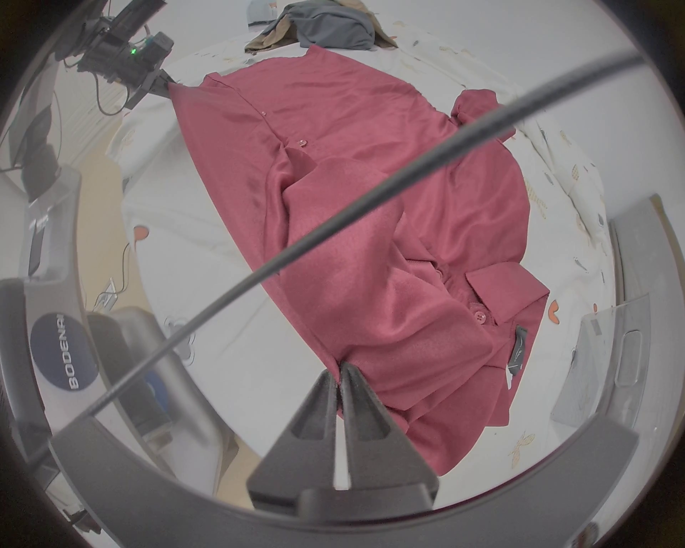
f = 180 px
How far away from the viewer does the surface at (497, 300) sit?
Roughly 4.8 inches
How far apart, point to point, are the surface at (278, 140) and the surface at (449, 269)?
Roughly 7.7 inches
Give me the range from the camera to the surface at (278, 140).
Roughly 6.0 inches
